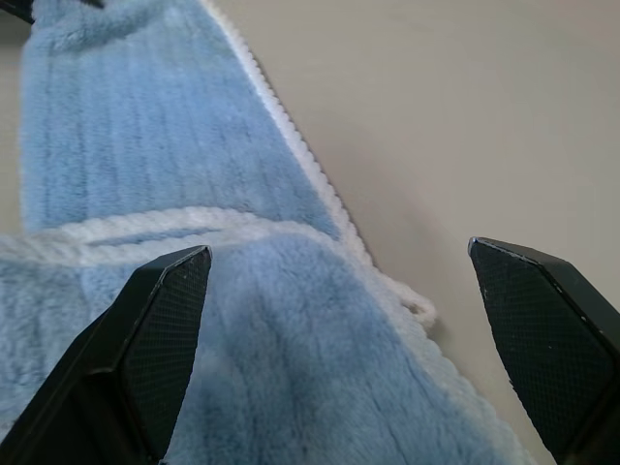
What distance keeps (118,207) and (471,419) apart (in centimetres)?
13.4

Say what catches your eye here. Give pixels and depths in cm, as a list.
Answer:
- small white loop tag (412, 302): 13.2 cm

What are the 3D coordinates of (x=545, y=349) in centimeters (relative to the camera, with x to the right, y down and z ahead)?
(4.5, 2.2, 7.1)

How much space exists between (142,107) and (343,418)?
161mm

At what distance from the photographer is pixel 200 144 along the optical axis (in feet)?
0.560

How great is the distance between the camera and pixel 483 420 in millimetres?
102

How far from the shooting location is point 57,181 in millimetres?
146

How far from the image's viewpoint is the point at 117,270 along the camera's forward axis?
0.109 m

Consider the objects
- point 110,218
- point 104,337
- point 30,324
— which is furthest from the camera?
point 110,218

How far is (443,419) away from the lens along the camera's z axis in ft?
0.330

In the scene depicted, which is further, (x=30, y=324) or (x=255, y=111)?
(x=255, y=111)

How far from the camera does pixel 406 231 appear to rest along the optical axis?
0.166m

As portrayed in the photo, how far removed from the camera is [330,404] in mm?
100

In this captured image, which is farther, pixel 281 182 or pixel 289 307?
pixel 281 182

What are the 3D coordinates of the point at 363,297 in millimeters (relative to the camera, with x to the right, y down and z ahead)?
(18, 20, 118)

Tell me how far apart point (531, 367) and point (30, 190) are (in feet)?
0.558

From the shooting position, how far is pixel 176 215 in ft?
0.467

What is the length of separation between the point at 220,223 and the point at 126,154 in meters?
0.055
